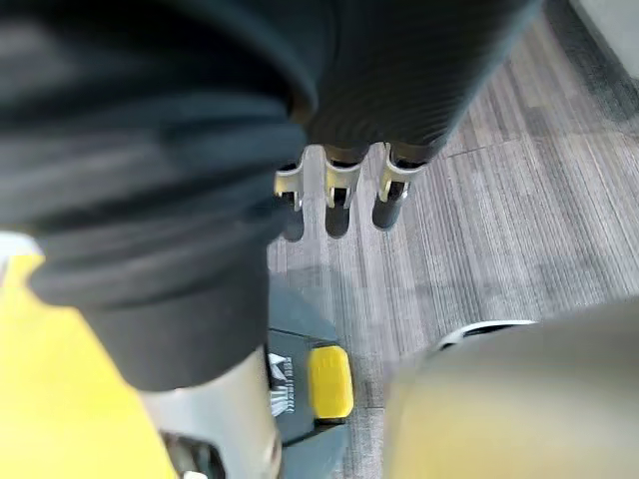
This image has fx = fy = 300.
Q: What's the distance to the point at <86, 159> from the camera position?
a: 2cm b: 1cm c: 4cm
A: c
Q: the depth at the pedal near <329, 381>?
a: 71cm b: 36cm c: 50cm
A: c
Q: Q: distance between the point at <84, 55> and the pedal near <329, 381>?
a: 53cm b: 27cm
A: a
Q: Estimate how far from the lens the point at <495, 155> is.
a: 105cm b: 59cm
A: b
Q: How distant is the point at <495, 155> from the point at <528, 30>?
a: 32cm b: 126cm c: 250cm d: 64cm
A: a
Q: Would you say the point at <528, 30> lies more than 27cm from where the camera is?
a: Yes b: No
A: a
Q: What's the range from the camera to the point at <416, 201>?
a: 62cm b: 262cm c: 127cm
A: a
